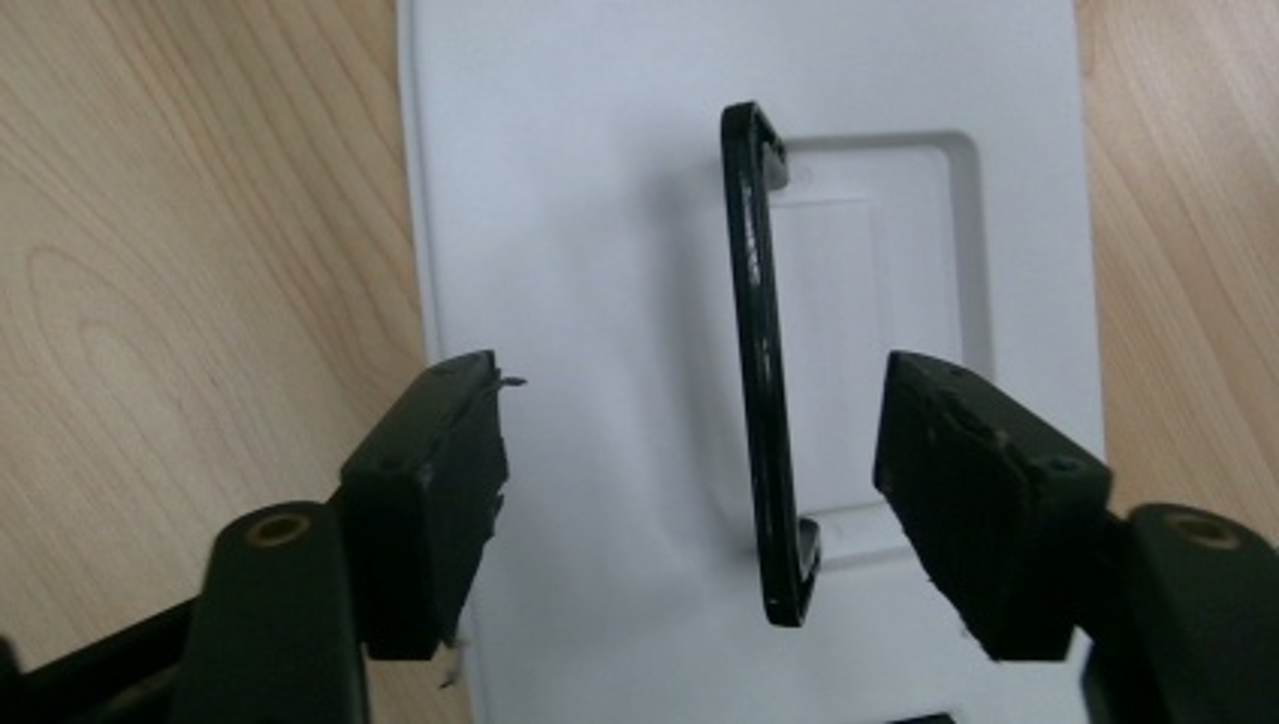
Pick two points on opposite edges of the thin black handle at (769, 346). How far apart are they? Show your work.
Real size ≈ 10.1 cm
Opposite edges: (748, 103), (794, 625)
Size in the image = √((794 - 748)² + (625 - 103)²) = 524 px
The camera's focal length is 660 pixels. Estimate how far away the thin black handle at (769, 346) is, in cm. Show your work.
Distance from the camera = focal length × real size / size in the image = 660 × 10.1 / 524 = 12.7 cm
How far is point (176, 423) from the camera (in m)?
0.17
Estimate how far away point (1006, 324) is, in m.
0.18
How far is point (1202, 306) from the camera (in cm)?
21.2
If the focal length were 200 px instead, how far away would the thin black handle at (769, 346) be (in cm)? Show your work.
Distance from the camera = focal length × real size / size in the image = 200 × 10.1 / 524 = 3.9 cm
